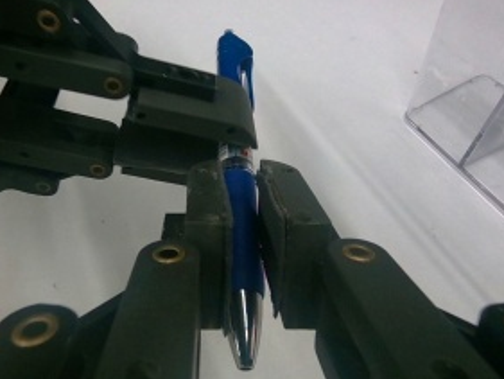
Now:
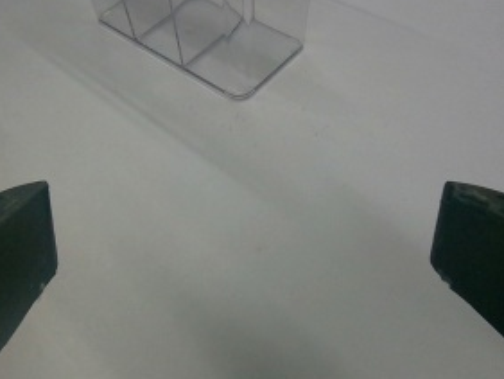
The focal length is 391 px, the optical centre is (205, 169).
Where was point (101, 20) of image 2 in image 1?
[411, 121]
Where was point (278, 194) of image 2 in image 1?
out of view
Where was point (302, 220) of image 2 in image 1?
out of view
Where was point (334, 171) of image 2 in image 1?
out of view
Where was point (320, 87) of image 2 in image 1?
out of view
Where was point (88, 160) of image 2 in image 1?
hidden
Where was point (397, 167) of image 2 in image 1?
out of view
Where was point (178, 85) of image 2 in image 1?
out of view
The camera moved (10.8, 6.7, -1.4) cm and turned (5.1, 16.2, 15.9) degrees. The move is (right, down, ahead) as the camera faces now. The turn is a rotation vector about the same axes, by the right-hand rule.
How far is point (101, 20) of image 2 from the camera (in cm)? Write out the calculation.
In image 1: (411, 121)
Lens distortion: small
Without the rotation = (411, 121) rotated by (-5.1, -16.2, -15.9) degrees = (271, 124)
Disparity in x = 271 − 101 = 170 px
Pixels from centre = 271 − 205 = 66 px
Depth = (focal length × move right − pixels from centre × move ahead) ÷ disparity = (391 × 10.8 − 66 × (-1.4)) ÷ 170 = (4222.8 − (-92.4)) ÷ 170 = 4315.2 ÷ 170 = 25.4 cm
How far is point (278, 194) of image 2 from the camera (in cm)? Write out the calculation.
In image 1: out of view, so can't triangulate
Depth ≈ 17.1 cm
